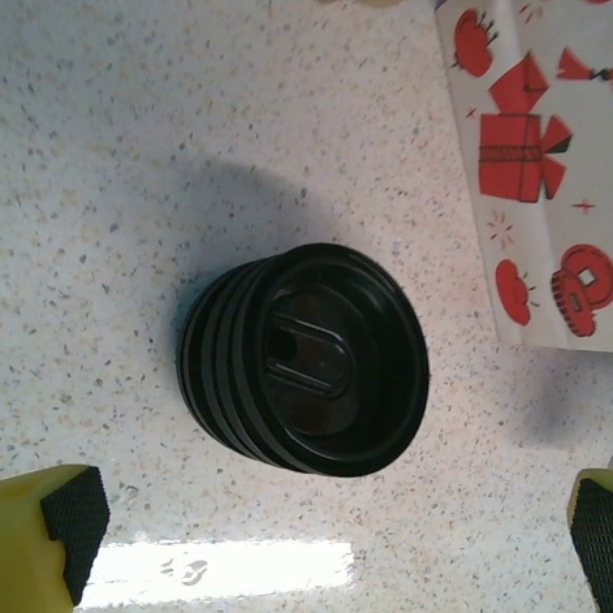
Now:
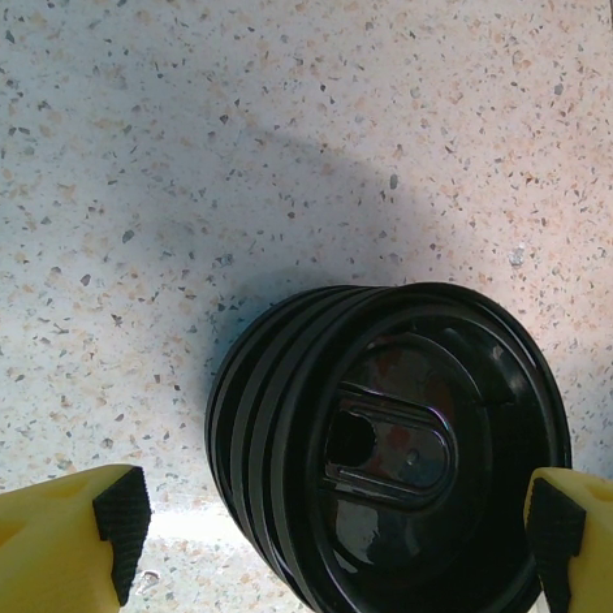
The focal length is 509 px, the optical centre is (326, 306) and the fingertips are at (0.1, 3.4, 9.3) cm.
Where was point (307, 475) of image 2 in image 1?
[258, 361]
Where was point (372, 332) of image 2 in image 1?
[289, 273]
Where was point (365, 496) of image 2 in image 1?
[295, 383]
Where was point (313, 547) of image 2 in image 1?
[268, 407]
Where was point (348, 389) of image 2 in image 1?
[276, 316]
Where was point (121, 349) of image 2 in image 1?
[109, 310]
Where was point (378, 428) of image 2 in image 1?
[298, 340]
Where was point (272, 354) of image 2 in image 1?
[226, 294]
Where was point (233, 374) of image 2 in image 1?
[195, 320]
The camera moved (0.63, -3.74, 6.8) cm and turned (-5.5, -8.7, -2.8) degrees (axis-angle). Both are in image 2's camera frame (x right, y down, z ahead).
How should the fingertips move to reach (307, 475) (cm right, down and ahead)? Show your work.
Match in image 1: (258, 361)
Lens distortion: small
With the camera's turn undone = (258, 361) rotated by (5.5, 8.7, 2.8) degrees = (335, 310)
Disparity in y = 310 - 475 = -165 px
Pixels from centre = 310 - 306 = 4 px
Depth = (focal length × move down - pixels from centre × move ahead) / disparity = (509 × (-3.74) - 4 × 6.8) / (-165) = (-1903.66 - 27.2) / (-165) = -1930.86 / (-165) = 11.7 cm
Right of the camera = (x - centre x) × depth / focal length = (307 - 326) × 11.7 / 509 = -0.4 cm
Down from the camera = (y - centre y) × depth / focal length = (475 - 306) × 11.7 / 509 = 3.9 cm
Offset = (right, down, depth) - fingertips = (-0.4, 3.9, 11.7) - (0.1, 3.4, 9.3) = (-0.5, 0.5, 2.4) cm
Between the fingers? no
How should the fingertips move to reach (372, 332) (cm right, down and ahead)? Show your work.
Match in image 1: (289, 273)
Lens distortion: small
With the camera's turn undone = (289, 273) rotated by (5.5, 8.7, 2.8) degrees = (369, 223)
Disparity in y = 223 - 332 = -109 px
Pixels from centre = 223 - 306 = -83 px
Depth = (focal length × move down - pixels from centre × move ahead) / disparity = (509 × (-3.74) - (-83) × 6.8) / (-109) = (-1903.66 - (-564.4)) / (-109) = -1339.26 / (-109) = 12.3 cm
Right of the camera = (x - centre x) × depth / focal length = (372 - 326) × 12.3 / 509 = 1.1 cm
Down from the camera = (y - centre y) × depth / focal length = (332 - 306) × 12.3 / 509 = 0.6 cm
Offset = (right, down, depth) - fingertips = (1.1, 0.6, 12.3) - (0.1, 3.4, 9.3) = (1.0, -2.8, 3.0) cm
Between the fingers? no
